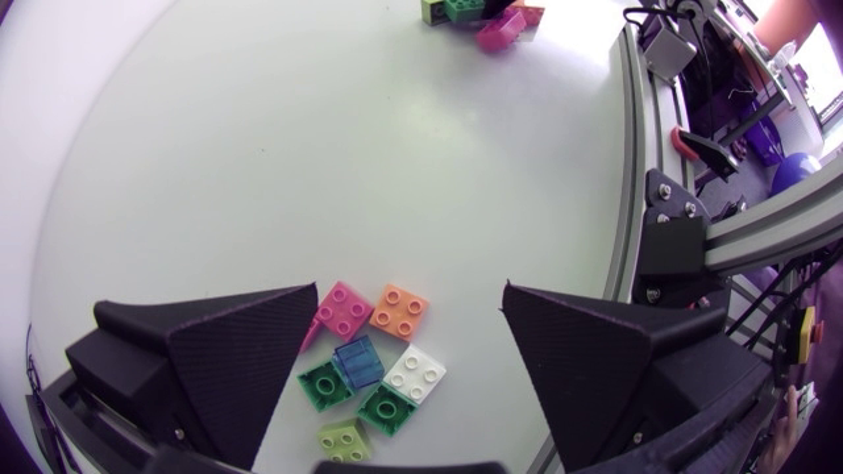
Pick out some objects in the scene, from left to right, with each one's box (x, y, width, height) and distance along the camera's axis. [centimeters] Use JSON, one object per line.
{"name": "green toy brick", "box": [298, 361, 56, 51], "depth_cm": 18.0}
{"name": "pink toy brick", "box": [315, 282, 58, 60], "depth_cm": 19.3}
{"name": "green toy brick", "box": [317, 417, 54, 45], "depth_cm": 16.4}
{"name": "translucent blue toy brick", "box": [333, 336, 52, 54], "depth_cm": 18.0}
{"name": "green toy brick", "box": [357, 383, 61, 54], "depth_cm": 17.4}
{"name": "orange toy brick", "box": [370, 284, 58, 57], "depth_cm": 19.3}
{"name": "white toy brick", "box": [383, 345, 64, 59], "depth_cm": 18.0}
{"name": "pink toy brick", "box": [477, 8, 50, 45], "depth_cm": 26.5}
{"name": "pink toy brick", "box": [510, 4, 34, 22], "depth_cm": 28.6}

